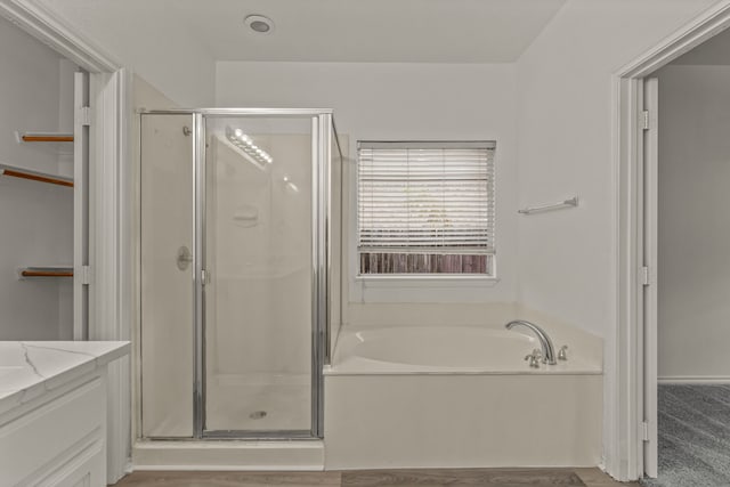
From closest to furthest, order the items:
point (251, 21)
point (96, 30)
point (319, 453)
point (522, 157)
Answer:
point (96, 30), point (319, 453), point (251, 21), point (522, 157)

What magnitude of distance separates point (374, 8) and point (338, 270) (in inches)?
64.8

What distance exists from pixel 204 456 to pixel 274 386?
0.46 metres

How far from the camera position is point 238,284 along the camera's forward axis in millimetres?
2109

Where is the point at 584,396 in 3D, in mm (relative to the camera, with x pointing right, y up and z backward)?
(1044, -727, -2016)

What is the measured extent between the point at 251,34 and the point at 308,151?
1116 mm

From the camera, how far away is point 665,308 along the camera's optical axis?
320 centimetres

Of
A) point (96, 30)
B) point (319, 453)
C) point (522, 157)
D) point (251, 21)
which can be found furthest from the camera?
point (522, 157)

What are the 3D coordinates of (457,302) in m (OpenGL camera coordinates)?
(0.68, -0.44, -3.11)

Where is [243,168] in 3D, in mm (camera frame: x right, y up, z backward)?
(-595, 368, -2074)

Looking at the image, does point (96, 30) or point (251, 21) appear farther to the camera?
point (251, 21)

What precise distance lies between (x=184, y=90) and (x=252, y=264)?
1.24 m

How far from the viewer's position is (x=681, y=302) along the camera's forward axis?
3195mm

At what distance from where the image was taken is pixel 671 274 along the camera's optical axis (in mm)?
3186

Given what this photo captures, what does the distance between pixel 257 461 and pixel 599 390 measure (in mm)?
1669

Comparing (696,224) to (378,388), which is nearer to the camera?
(378,388)

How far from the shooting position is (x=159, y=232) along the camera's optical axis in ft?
6.95

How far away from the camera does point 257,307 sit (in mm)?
2115

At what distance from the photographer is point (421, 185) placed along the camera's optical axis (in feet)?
10.4

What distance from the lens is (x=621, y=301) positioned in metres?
1.88

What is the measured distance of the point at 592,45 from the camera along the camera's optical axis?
2.06 m

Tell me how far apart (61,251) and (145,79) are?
1.09 m
